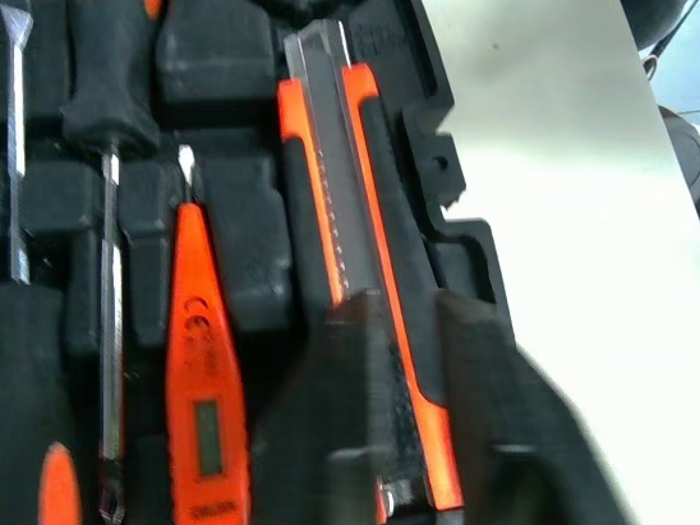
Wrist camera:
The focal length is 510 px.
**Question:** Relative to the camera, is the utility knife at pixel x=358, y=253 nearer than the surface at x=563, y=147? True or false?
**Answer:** True

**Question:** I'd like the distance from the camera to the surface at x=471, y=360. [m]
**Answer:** 0.072

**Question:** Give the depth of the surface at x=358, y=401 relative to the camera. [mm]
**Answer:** 64

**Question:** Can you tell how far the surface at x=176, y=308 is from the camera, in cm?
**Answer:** 12.4

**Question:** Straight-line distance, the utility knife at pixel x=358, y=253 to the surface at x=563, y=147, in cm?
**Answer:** 9.3

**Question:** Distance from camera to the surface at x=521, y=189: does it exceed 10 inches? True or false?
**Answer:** False

